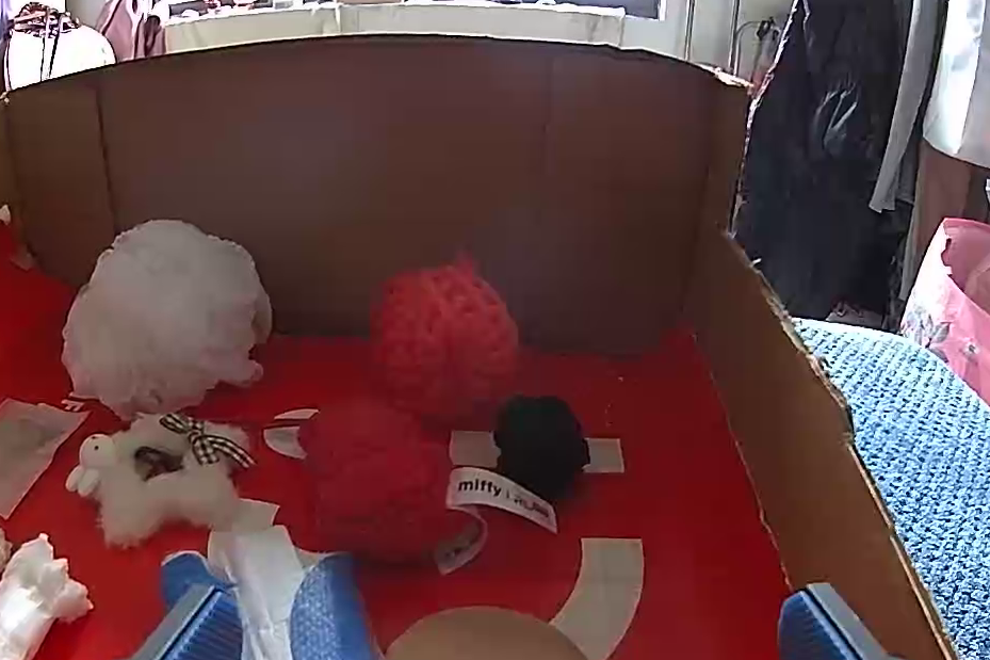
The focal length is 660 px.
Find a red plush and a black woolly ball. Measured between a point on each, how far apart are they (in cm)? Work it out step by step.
Red plush: at (443, 339), depth ≈ 22.4 cm
Black woolly ball: at (538, 435), depth ≈ 21.4 cm
Offset in the image plane ≈ 4.6 cm
Depth offset = 22.4 - 21.4 = 1.0 cm
Straight-line distance = √(offset in the image plane² + depth offset²) = √(4.6² + 1.0²) = 4.7 cm
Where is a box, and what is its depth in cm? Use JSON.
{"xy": [355, 161], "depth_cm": 25.5}
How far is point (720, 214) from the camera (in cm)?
24.1
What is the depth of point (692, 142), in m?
0.243
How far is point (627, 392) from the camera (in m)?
0.278
